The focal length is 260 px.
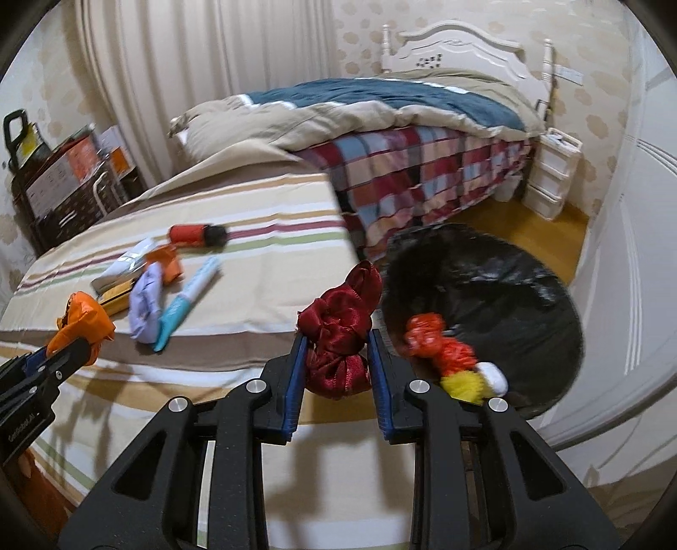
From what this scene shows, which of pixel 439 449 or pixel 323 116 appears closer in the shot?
pixel 439 449

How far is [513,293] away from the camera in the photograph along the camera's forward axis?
31.1 cm

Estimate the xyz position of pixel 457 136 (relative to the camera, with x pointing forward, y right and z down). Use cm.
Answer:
(69.8, 38.2, -44.0)

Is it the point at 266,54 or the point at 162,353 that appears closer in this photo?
the point at 162,353

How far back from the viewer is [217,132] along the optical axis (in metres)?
0.475

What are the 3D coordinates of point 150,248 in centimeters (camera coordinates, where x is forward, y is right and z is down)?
(22.4, -20.0, -2.6)

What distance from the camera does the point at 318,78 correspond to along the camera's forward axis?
1867mm

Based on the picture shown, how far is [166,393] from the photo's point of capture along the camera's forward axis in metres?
0.134

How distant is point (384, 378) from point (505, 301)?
1.060ft

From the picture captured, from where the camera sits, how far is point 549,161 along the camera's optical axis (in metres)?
1.100

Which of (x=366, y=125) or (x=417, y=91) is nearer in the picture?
(x=366, y=125)

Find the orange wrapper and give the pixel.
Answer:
(85, 321)

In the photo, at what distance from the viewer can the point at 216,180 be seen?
0.342m

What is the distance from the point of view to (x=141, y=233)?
27.8cm

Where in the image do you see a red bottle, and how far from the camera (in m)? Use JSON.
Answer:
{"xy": [193, 235], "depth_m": 0.228}

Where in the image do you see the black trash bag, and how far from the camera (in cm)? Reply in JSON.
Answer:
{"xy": [499, 296], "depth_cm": 32.4}

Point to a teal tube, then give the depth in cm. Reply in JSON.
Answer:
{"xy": [185, 303], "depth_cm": 18.0}

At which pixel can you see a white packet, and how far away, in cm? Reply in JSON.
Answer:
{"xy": [126, 266], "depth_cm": 19.6}

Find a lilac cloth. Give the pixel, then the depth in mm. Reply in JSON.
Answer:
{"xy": [146, 303], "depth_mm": 160}

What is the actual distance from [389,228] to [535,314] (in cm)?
47.3

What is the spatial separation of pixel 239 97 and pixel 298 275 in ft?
3.594

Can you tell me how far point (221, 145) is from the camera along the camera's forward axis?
1.423ft

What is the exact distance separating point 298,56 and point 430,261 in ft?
7.457
